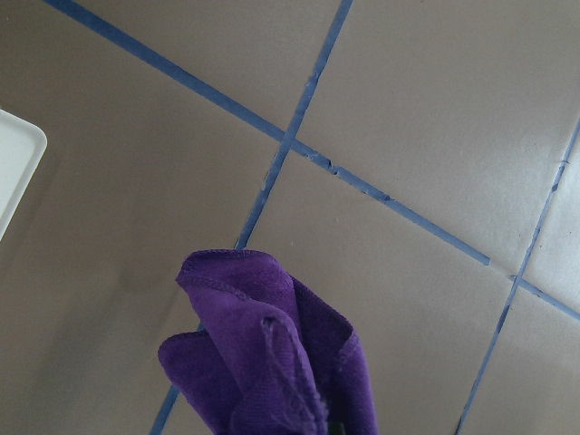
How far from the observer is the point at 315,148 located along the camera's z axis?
0.375 meters

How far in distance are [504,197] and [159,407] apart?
44.9cm

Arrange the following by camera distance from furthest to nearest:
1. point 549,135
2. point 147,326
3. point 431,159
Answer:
point 549,135 > point 431,159 > point 147,326

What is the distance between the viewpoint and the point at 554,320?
0.629 m

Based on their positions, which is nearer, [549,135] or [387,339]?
[387,339]

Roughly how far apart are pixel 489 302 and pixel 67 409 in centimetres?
48.0

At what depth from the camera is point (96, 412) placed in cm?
31.6

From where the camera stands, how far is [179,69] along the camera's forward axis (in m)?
0.307

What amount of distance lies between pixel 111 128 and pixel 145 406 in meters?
0.216

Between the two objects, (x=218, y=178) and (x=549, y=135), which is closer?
(x=218, y=178)

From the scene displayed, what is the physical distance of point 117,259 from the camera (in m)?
0.307

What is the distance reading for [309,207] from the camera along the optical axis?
382mm

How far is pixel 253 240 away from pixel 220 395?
0.158m

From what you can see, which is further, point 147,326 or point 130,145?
point 147,326

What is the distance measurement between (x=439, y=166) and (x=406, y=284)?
0.434ft

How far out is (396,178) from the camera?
42.8 centimetres

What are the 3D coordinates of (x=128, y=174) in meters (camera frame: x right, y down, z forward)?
(-0.116, -0.033, 0.301)

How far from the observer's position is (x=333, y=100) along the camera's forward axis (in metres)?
0.376

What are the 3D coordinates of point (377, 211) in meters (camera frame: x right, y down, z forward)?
(0.087, -0.008, 0.422)

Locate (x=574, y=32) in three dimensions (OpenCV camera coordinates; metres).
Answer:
(0.367, -0.243, 0.541)

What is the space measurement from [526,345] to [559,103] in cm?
33.7

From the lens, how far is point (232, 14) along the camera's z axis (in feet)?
1.049

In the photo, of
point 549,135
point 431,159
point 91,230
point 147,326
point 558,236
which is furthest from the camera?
point 558,236
